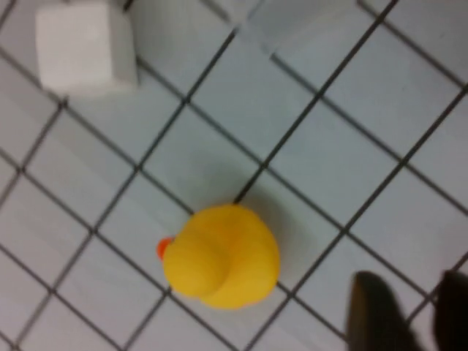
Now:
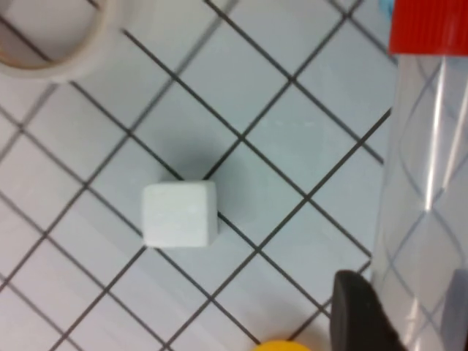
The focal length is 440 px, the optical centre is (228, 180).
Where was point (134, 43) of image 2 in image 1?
out of view
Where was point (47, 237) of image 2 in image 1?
out of view
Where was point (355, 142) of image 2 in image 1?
out of view
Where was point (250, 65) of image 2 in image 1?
out of view
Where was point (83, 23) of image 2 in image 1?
out of view
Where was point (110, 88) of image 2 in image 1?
out of view
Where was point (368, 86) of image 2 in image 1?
out of view
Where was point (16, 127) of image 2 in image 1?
out of view
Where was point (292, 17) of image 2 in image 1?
out of view
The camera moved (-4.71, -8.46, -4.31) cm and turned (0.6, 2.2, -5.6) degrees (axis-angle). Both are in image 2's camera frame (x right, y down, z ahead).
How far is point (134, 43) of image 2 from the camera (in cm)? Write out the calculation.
Match in image 1: out of view, so can't triangulate
Depth ≈ 27.1 cm
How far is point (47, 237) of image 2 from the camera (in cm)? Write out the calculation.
Match in image 1: out of view, so can't triangulate
Depth ≈ 29.3 cm
